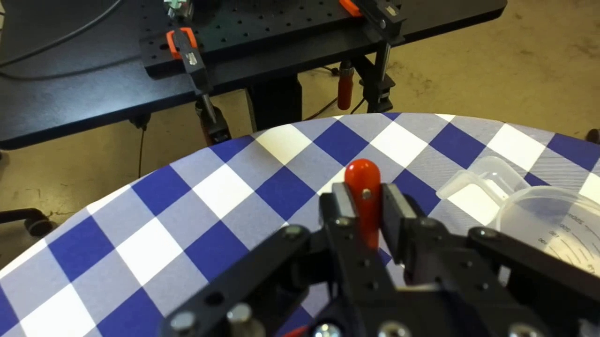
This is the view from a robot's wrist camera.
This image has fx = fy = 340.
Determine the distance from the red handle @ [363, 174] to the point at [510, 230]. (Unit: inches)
About 6.4 in
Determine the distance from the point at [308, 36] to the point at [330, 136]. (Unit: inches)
About 5.1 in
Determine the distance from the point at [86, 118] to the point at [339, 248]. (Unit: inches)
About 12.7 in
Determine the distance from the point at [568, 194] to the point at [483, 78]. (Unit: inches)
About 60.0 in
